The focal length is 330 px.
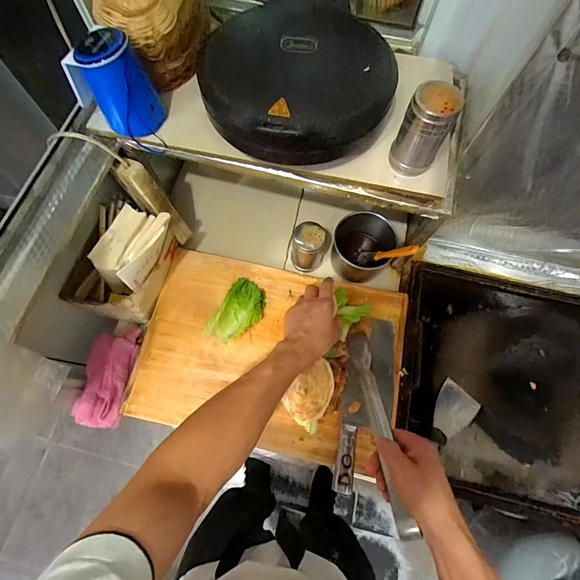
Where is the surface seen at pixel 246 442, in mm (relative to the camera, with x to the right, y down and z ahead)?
(-51, 177, 383)

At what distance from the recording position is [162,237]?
0.566 m

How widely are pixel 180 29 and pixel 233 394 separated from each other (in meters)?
0.532

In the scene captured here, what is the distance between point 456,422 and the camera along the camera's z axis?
0.605 meters

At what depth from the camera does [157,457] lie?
33.4 cm

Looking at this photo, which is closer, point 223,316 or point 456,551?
point 456,551

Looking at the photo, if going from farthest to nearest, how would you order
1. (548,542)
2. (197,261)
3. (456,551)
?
(548,542) > (197,261) > (456,551)

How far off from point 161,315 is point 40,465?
3.956ft

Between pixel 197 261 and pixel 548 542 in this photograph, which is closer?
pixel 197 261

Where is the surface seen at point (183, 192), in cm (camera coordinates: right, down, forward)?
(-24.8, -22.7, 77.0)

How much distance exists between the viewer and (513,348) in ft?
2.147

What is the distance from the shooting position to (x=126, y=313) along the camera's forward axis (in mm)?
596

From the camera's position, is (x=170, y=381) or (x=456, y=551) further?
(x=170, y=381)

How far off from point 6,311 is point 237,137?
38.9cm

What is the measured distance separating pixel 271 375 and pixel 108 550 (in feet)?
0.751

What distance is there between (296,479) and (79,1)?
139.3cm

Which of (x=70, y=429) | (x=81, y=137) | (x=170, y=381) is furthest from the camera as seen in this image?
(x=70, y=429)

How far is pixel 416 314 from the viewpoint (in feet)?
2.203

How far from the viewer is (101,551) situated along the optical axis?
9.83 inches

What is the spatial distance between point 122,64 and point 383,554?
5.145ft

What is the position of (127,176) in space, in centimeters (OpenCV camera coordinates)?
(-27.6, -19.3, 56.1)

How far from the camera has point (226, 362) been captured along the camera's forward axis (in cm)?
62.6

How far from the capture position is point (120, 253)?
0.550 m
